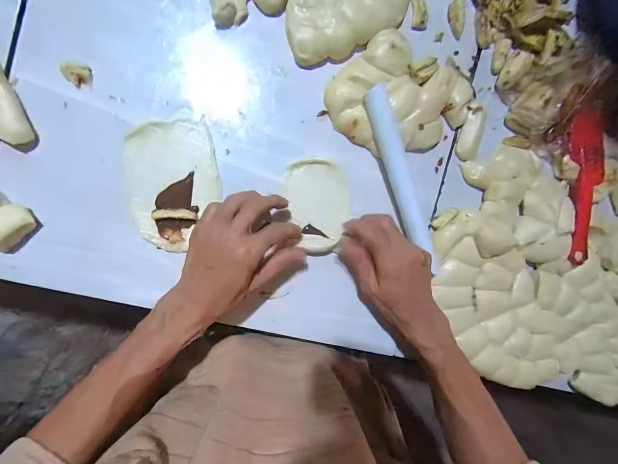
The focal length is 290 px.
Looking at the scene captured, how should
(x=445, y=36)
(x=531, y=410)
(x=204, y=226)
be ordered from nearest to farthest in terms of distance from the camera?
(x=204, y=226), (x=445, y=36), (x=531, y=410)

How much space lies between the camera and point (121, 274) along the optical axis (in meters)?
0.43

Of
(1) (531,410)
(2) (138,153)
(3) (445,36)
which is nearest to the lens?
(2) (138,153)

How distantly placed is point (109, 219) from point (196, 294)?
0.24 meters

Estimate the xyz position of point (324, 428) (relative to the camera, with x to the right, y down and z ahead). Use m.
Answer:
(0.014, 0.175, 0.257)

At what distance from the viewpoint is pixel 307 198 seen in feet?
1.15

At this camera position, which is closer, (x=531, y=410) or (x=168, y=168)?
(x=168, y=168)

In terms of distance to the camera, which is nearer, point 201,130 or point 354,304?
point 201,130

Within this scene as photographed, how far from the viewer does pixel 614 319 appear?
1.364ft

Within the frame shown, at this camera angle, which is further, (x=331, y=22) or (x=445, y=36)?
(x=445, y=36)

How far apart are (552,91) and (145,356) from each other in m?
0.55

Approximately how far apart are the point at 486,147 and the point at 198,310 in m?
0.40

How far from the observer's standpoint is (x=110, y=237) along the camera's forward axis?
414 millimetres

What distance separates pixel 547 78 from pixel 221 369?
519 mm

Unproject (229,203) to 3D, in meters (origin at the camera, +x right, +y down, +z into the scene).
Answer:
(-0.078, -0.028, 0.283)

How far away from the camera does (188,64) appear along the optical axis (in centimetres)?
32.3

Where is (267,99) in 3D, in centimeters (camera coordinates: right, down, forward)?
(-4.9, -15.6, 33.8)

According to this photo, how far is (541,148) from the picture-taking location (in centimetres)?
38.5

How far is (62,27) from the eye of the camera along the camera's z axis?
29.8 centimetres

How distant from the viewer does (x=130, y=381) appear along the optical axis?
25.0 cm

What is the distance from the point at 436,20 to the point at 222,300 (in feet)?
1.37

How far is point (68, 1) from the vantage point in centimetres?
29.7

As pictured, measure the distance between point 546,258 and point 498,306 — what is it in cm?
8.9
